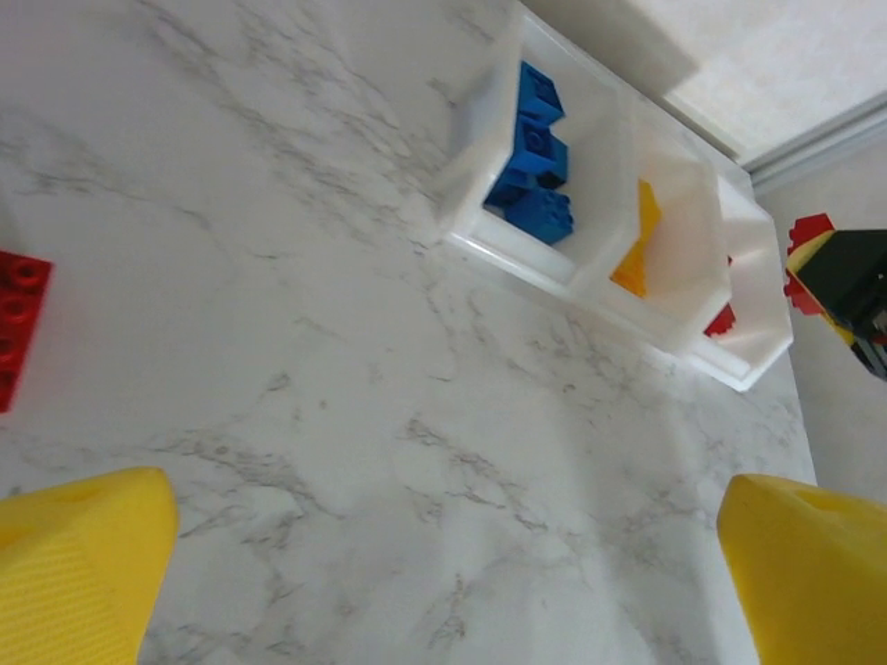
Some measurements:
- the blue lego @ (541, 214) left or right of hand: right
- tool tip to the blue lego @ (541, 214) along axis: 31.7 centimeters
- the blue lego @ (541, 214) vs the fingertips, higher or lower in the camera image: higher
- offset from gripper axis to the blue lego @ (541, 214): 6.5 centimeters right; 4.8 centimeters down
